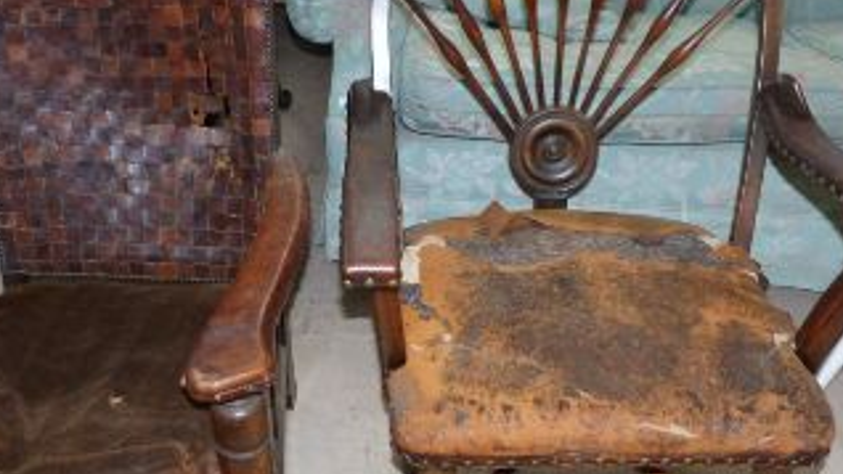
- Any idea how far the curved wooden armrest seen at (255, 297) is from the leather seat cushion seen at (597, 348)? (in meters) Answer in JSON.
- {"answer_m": 0.45}
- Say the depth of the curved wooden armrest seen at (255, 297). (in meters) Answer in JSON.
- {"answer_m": 1.77}
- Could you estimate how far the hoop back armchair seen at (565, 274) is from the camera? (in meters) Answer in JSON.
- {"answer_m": 2.02}
